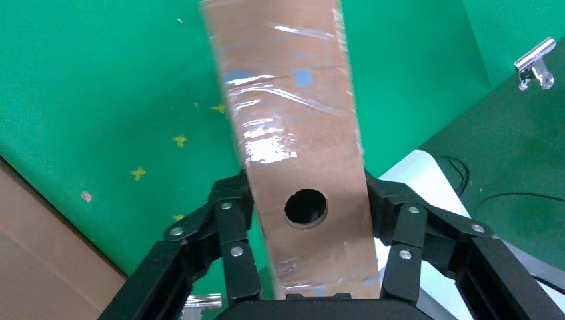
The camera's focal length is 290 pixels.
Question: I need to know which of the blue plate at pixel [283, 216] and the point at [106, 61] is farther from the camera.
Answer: I'd need a view that shows the blue plate, and this one doesn't.

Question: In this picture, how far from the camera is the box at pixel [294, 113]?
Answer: around 13.0 cm

